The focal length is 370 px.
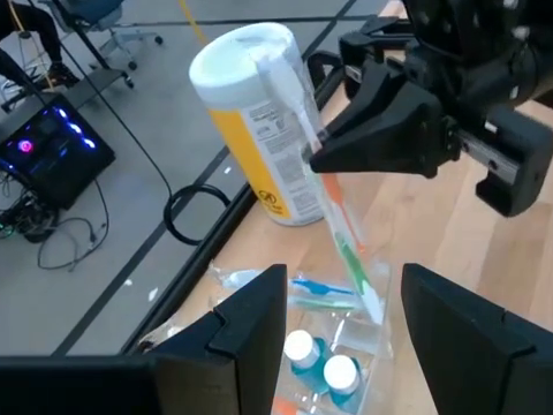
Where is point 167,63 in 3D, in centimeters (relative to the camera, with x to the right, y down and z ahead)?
(-88.9, -118.2, 316.1)

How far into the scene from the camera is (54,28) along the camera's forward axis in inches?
117.43

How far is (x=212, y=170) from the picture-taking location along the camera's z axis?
2047 mm

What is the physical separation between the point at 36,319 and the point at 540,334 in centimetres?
213.8

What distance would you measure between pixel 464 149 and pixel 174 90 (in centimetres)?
286.6

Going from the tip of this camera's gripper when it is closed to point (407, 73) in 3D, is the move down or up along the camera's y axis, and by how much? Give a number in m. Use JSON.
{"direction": "up", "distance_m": 0.108}

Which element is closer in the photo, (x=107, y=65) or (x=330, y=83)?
(x=330, y=83)

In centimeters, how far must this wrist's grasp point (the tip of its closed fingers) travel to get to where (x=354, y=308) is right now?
28.7

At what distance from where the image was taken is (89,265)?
191.4 centimetres

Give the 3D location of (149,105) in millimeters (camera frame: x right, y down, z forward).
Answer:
(-921, -743, 2809)

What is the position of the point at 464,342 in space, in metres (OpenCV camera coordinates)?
(0.036, 0.026, 0.068)

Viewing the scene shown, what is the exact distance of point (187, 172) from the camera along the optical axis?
6.988 ft

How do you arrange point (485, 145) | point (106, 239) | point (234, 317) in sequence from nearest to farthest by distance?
point (234, 317) → point (485, 145) → point (106, 239)

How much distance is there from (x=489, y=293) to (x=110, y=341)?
157.3 cm

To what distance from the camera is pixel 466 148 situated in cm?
21.5

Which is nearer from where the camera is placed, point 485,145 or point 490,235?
point 485,145

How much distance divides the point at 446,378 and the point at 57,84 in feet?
12.050

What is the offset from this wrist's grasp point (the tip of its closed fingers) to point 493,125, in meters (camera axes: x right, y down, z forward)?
(0.094, -0.063, 0.078)

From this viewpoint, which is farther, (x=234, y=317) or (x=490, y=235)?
(x=490, y=235)

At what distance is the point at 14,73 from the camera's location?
2.742 meters

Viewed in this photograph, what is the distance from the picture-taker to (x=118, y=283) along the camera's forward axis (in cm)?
176.4

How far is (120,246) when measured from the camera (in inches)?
75.67

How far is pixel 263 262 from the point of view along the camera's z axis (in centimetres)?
45.7

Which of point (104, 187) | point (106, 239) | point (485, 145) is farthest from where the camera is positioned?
point (104, 187)

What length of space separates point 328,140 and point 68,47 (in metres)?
3.941

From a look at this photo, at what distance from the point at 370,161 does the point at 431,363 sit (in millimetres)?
165

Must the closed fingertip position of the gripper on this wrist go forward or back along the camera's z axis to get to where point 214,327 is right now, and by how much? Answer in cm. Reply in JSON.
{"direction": "back", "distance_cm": 3.9}
